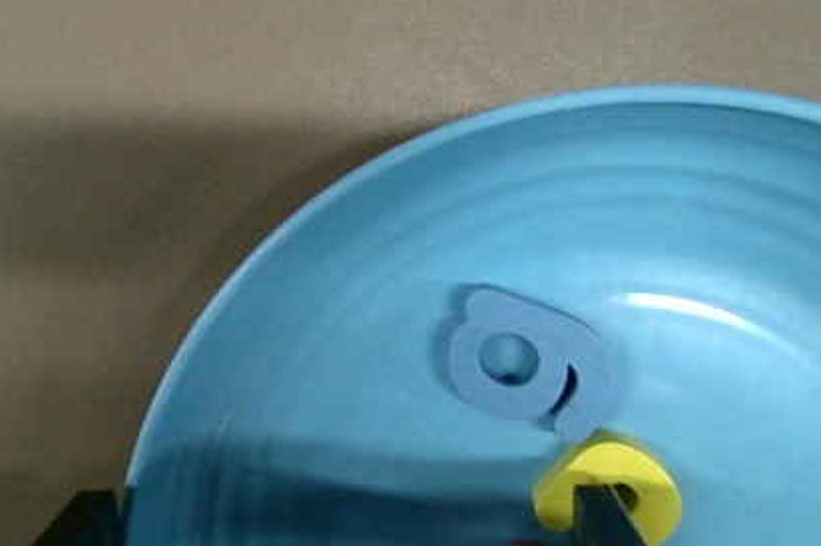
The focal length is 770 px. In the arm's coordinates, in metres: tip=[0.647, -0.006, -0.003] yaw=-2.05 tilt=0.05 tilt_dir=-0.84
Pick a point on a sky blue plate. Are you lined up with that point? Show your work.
Sky blue plate: pixel (804, 281)
Going straight down, the gripper lands at: (348, 497)
Offset right in the picture ≈ 0.093 m
Offset up in the picture ≈ 0.046 m
Picture right, in the arm's axes = (cos(yaw), sin(yaw)) = (cos(-2.05), sin(-2.05)) = (-0.461, -0.887)
Picture up, in the arm's axes = (-sin(yaw), cos(yaw)) = (0.887, -0.461)
Move = offset right * picture right + offset up * picture up = 0.093 * (-0.461, -0.887) + 0.046 * (0.887, -0.461) = (-0.002, -0.104) m
New position = tip + move = (0.647, -0.006) + (-0.002, -0.104) = (0.645, -0.110) m
Distance to move = sqrt((-0.002)^2 + (-0.104)^2) = 0.104 m
Lined up (within 0.02 m)? 0.104 >= 0.02, so no
